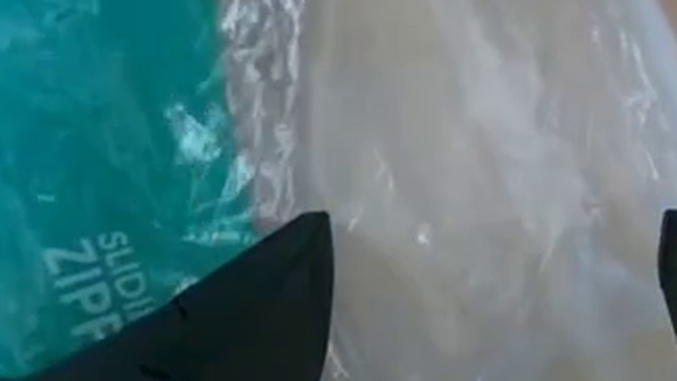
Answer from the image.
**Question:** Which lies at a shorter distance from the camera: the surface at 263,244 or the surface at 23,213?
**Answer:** surface at 263,244

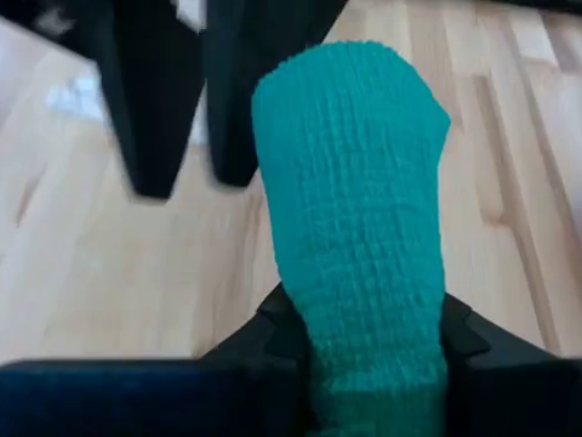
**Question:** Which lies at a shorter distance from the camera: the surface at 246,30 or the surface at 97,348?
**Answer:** surface at 246,30

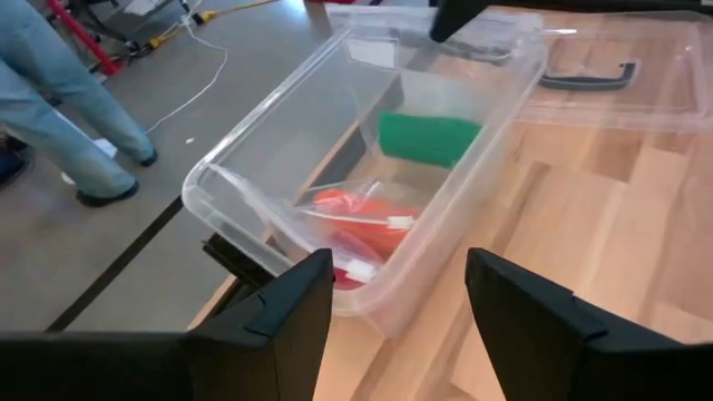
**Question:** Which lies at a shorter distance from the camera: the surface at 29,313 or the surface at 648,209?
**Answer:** surface at 648,209

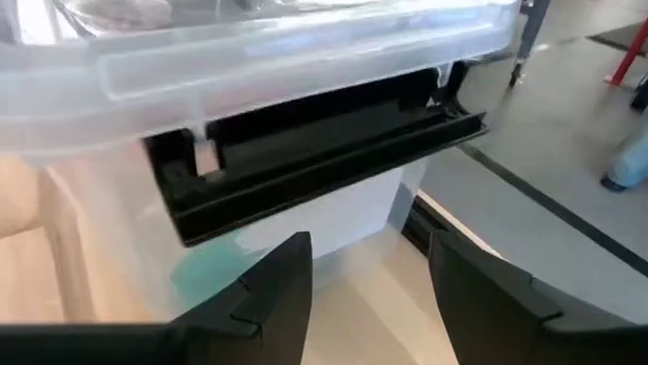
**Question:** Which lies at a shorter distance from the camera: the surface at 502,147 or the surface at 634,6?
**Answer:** surface at 502,147

